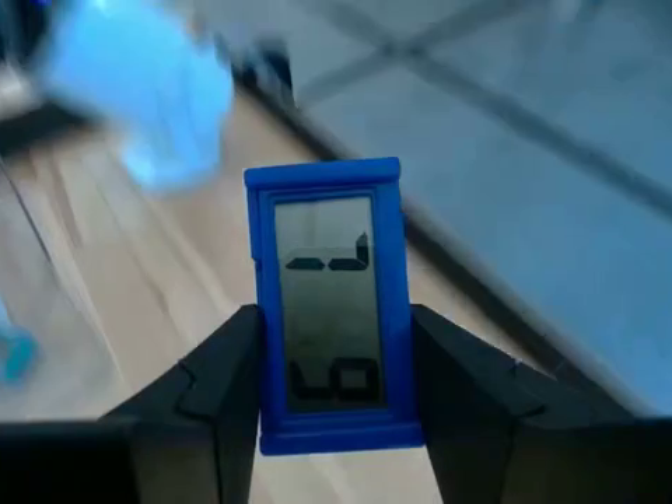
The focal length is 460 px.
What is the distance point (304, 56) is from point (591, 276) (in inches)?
61.32

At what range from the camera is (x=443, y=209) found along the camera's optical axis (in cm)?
155.7

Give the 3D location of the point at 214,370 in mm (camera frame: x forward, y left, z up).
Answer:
(71, 19, -19)

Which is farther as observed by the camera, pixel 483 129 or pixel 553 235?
pixel 483 129

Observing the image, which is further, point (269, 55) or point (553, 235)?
point (553, 235)

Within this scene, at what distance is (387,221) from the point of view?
10.3 cm

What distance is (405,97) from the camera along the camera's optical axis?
6.365 ft

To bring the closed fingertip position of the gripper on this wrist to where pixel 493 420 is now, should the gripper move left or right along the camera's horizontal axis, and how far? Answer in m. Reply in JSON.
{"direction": "right", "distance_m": 0.022}

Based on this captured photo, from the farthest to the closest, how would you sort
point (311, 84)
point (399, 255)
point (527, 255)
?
point (311, 84) → point (527, 255) → point (399, 255)

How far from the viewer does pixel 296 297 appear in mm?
100

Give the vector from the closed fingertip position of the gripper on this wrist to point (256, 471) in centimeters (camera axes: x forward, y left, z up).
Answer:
(17.5, 5.1, -12.1)

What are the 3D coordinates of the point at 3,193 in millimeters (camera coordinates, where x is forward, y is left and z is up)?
(439, 345, 60)

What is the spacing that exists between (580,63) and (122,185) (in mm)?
2190

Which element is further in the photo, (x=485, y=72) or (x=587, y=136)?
(x=485, y=72)

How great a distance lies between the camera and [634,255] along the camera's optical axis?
56.44 inches

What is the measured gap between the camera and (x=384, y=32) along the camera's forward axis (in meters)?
2.278

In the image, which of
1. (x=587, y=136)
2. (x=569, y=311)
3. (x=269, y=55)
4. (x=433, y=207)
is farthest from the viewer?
(x=587, y=136)

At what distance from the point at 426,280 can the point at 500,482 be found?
0.308 m

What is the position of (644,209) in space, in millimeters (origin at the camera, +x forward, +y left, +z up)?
(1544, -990, 138)

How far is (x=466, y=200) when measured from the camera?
1577mm

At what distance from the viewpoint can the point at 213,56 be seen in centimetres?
40.3

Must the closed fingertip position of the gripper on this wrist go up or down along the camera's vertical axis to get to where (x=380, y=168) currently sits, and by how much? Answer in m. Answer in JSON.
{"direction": "up", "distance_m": 0.037}

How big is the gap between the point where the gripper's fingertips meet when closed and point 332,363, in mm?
13

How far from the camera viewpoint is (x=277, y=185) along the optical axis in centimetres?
10.0

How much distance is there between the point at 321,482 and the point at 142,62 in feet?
1.075

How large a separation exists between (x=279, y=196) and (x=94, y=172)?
434 millimetres

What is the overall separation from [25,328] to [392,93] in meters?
1.846
